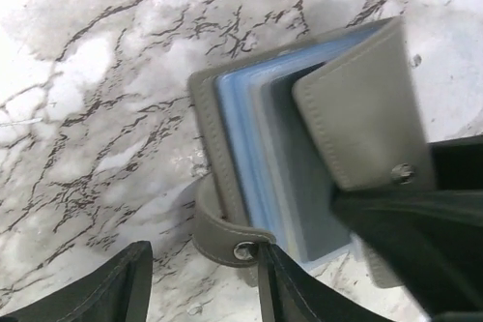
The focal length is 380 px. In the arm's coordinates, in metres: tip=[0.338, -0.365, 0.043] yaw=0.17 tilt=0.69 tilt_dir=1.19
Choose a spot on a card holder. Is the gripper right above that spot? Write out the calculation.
Card holder: pixel (356, 102)
Spot straight below the gripper: (195, 241)
Gap right in the picture ≈ 0.055 m
Gap up in the picture ≈ 0.058 m
Picture right, in the arm's axes = (cos(yaw), sin(yaw)) = (cos(0.17), sin(0.17)) = (0.986, 0.169)
Picture up, in the arm's axes = (-sin(yaw), cos(yaw)) = (-0.169, 0.986)
Move = gap right × picture right + gap up × picture up = 0.055 × (0.986, 0.169) + 0.058 × (-0.169, 0.986) = (0.044, 0.066) m
New position = tip + move = (0.338, -0.365) + (0.044, 0.066) = (0.382, -0.299) m
Length of the move = √(0.044² + 0.066²) = 0.079 m
Lined up (within 0.02 m)? 0.079 ≥ 0.02, so no
